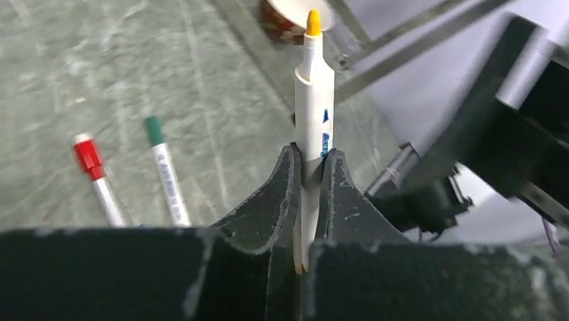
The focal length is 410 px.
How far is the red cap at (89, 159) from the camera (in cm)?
34.0
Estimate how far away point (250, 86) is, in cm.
57.0
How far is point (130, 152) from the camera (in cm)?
38.0
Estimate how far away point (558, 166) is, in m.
0.239
